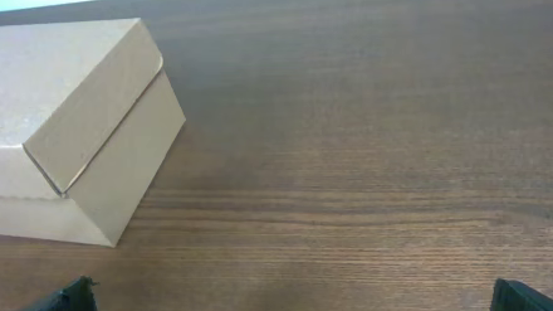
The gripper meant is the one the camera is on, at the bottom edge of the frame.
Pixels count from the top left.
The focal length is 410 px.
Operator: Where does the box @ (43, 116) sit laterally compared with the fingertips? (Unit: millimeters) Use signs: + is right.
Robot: -141
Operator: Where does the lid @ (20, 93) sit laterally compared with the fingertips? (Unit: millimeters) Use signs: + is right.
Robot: -169
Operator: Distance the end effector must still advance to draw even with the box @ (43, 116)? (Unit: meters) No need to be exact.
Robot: 0.14
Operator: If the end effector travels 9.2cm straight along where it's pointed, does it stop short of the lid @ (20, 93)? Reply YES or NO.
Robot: YES.
